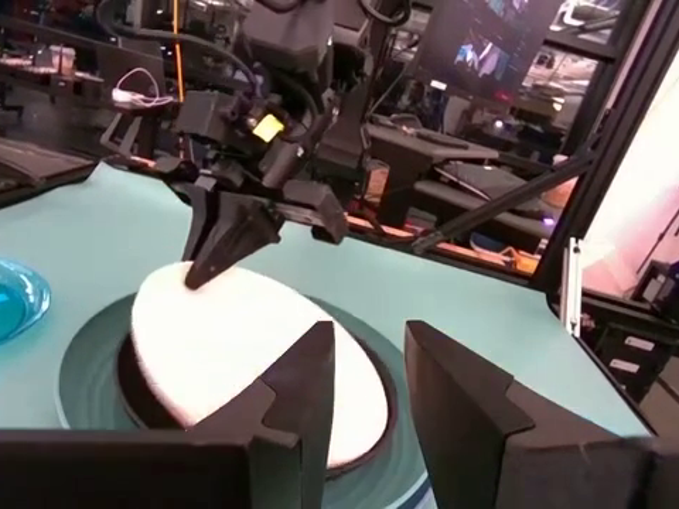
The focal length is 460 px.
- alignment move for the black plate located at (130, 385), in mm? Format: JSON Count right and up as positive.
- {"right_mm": -128, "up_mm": -110}
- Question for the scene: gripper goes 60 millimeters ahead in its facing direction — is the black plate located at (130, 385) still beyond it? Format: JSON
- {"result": true}
